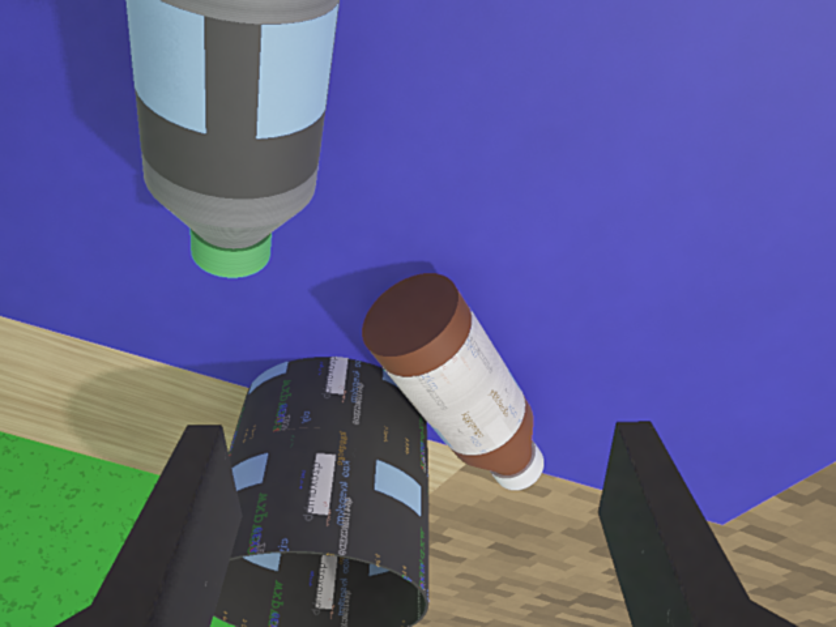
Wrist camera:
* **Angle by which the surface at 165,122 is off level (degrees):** 29
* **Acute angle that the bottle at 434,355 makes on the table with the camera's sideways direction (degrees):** 64
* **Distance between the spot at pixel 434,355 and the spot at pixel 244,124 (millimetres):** 127
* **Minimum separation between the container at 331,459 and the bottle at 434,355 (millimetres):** 11
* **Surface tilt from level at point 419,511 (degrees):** 89
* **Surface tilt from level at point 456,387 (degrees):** 21
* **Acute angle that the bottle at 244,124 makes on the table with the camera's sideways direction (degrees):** 78
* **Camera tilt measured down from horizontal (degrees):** 44
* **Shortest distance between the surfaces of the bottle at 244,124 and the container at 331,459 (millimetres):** 93
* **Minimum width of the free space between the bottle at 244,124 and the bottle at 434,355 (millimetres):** 57
